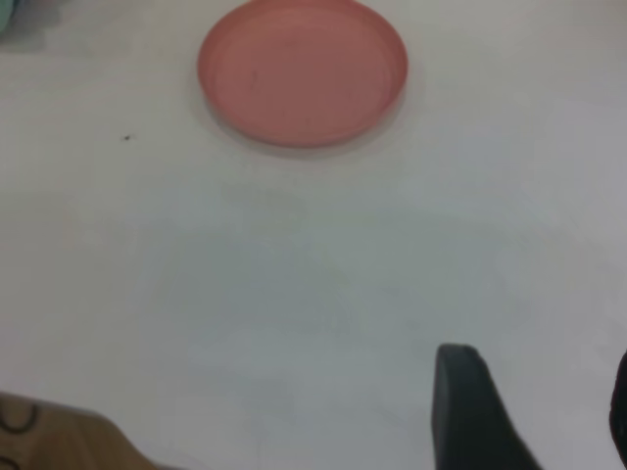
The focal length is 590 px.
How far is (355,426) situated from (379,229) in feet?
0.539

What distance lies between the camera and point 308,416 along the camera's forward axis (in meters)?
0.424

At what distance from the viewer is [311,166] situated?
53.6cm

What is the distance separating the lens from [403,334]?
455 mm

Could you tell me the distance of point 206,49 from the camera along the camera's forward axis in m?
0.595

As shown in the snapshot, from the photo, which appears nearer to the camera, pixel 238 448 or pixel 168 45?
pixel 238 448

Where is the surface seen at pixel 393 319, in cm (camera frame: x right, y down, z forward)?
(6.6, 6.2, 46.1)

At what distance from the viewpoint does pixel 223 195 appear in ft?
1.709

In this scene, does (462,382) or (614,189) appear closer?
(462,382)

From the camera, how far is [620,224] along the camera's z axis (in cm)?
50.2

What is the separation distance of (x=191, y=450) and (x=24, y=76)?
0.408m

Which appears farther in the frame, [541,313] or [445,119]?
[445,119]

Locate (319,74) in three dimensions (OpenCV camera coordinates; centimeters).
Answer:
(1.2, -16.3, 58.8)

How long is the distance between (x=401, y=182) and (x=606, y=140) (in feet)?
0.639

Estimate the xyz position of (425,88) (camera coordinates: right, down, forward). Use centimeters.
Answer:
(11.4, -14.8, 58.3)

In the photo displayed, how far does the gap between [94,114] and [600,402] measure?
0.494 meters

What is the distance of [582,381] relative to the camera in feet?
1.428

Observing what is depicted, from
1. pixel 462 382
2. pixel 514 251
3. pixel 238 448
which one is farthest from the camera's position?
pixel 514 251

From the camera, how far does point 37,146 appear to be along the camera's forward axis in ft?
1.805

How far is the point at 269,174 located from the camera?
1.746ft

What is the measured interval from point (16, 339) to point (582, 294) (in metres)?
0.437

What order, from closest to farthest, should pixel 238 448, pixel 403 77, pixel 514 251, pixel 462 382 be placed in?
pixel 462 382 → pixel 238 448 → pixel 514 251 → pixel 403 77

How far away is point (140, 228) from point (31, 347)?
0.124 meters
